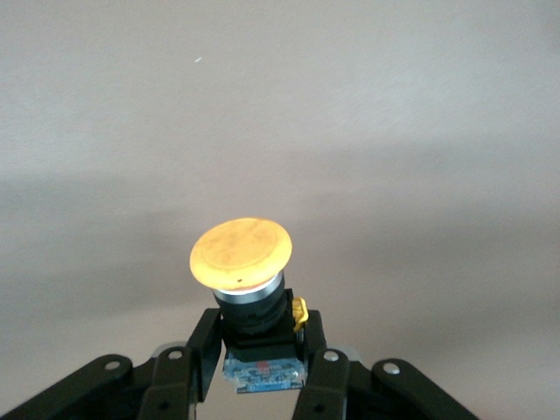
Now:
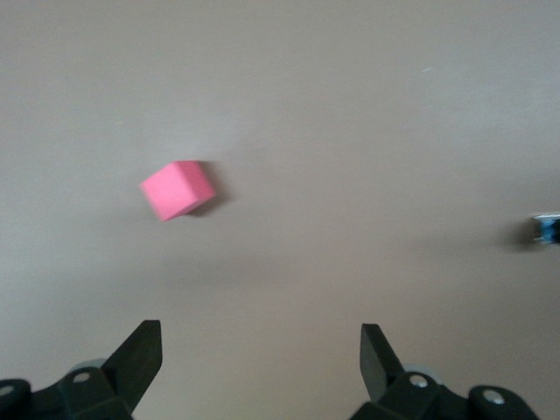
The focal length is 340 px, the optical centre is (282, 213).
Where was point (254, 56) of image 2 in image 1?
out of view
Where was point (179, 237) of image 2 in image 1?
out of view
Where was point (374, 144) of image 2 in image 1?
[133, 169]
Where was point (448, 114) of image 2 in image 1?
[239, 128]
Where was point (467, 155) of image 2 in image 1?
[267, 187]
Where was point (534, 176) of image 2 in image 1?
[346, 215]
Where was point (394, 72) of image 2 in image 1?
[155, 57]
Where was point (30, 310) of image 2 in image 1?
out of view
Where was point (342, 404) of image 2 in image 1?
out of view
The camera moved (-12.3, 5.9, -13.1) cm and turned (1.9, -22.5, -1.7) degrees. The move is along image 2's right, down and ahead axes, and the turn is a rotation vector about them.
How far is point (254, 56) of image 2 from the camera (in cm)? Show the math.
In image 1: out of view, so can't triangulate
Depth ~ 44.7 cm
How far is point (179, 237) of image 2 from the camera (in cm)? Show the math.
In image 1: out of view, so can't triangulate
Depth ~ 51.6 cm
